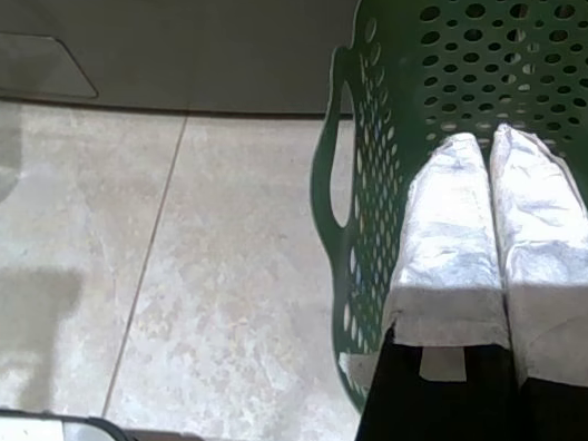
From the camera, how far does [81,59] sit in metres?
0.797

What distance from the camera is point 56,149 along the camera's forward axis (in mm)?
889

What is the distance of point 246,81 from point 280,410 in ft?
1.131

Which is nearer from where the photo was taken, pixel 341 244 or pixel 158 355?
pixel 341 244

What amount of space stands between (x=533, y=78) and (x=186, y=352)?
0.442 metres

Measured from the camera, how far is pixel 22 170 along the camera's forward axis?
34.77 inches

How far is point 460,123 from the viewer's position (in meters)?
0.735

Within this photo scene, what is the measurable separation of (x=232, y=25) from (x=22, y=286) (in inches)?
14.10

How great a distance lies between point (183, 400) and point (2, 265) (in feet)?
0.836

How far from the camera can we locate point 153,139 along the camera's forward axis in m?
0.876

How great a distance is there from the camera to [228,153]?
855 mm

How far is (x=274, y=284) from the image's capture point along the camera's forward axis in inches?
30.71

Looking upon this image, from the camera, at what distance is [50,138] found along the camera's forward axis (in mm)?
895

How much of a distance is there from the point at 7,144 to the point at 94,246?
0.179 m

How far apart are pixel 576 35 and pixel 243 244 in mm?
410

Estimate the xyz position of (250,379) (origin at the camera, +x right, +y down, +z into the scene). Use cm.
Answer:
(-4.0, 15.7, 74.3)

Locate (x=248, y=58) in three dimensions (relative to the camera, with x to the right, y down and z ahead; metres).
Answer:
(-0.044, -0.168, 0.756)

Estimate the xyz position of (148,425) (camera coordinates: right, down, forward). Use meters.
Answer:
(-0.136, 0.199, 0.744)

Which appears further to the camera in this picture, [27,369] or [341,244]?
[27,369]

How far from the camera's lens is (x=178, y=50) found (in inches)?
29.90
